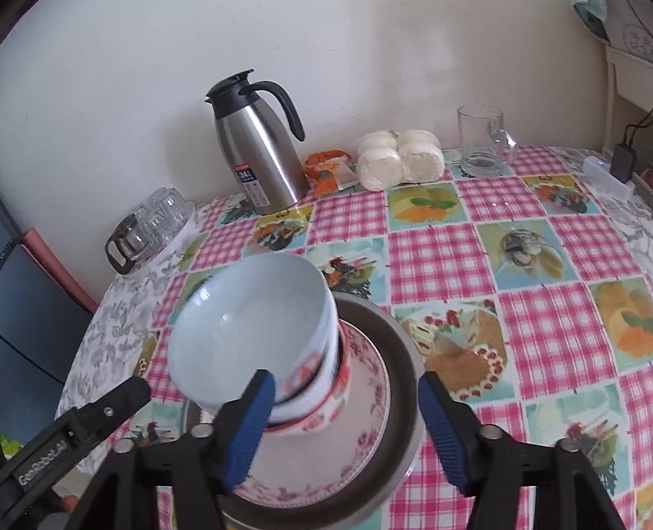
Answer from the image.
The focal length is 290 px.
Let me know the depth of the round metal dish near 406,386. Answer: The round metal dish near 406,386 sits about 18.9 cm away.
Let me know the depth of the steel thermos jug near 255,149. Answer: The steel thermos jug near 255,149 sits about 46.2 cm away.
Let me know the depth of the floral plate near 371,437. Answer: The floral plate near 371,437 sits about 17.4 cm away.
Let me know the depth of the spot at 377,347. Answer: The spot at 377,347 sits about 22.7 cm away.
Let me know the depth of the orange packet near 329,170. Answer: The orange packet near 329,170 sits about 50.2 cm away.
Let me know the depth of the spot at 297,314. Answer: The spot at 297,314 sits about 17.9 cm away.
